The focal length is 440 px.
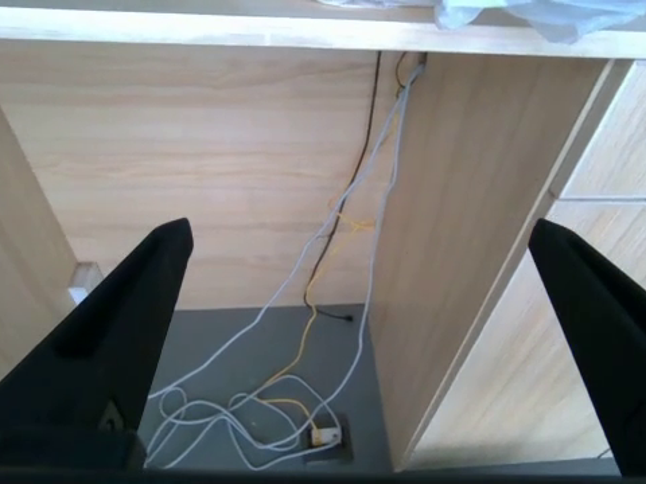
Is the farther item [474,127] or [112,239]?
[112,239]

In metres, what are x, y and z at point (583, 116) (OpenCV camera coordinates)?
(0.219, -0.105, 0.379)

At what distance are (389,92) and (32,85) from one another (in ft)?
2.10

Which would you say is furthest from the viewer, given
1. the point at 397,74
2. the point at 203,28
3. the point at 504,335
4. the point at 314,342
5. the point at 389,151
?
the point at 314,342

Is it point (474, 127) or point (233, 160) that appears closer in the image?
point (474, 127)

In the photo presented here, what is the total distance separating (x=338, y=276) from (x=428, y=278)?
47.4 centimetres

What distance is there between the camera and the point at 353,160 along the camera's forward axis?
3.167ft

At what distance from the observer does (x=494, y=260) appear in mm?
530

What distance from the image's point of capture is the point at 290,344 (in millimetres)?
1220

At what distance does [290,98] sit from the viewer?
0.87m

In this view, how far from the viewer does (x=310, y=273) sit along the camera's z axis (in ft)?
3.96

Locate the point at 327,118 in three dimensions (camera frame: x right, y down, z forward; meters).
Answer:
(0.012, -0.238, 0.895)

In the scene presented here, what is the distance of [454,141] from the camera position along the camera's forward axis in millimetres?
657

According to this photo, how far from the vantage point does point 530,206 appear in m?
0.45

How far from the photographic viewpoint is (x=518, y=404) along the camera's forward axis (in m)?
0.71

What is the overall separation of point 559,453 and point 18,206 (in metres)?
1.16

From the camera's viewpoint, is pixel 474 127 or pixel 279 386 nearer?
pixel 474 127

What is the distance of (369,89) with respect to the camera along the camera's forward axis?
2.810ft

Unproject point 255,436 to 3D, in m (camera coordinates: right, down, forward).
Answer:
(-0.158, 0.465, 1.075)

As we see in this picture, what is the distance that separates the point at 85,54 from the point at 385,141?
563 mm

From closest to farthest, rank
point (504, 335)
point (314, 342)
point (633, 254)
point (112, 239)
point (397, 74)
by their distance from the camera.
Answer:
1. point (633, 254)
2. point (504, 335)
3. point (397, 74)
4. point (112, 239)
5. point (314, 342)

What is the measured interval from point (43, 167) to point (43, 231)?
0.14 m

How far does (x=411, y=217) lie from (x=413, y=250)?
67 mm
